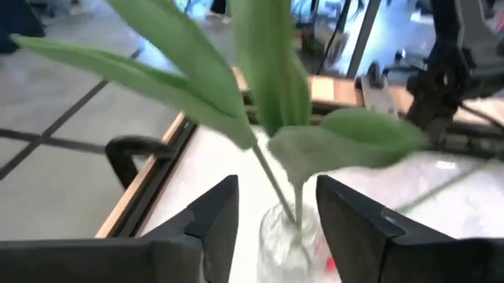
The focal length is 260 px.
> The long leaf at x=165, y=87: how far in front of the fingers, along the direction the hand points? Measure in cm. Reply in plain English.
The approach-axis offset between the TCP and the long leaf at x=165, y=87 is 1.4 cm.
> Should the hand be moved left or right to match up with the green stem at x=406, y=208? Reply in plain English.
Relative to my fingers, the green stem at x=406, y=208 is on my right.
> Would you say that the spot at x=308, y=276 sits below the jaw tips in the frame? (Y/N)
Y.
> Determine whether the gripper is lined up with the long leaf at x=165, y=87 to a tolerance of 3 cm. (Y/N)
N
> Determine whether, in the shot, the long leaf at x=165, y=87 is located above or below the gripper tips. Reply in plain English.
The long leaf at x=165, y=87 appears above the gripper tips in the shot.
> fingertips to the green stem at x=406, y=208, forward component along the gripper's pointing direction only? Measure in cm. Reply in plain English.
Looking down the gripper's axis, the fingertips are behind the green stem at x=406, y=208 by 18.0 cm.
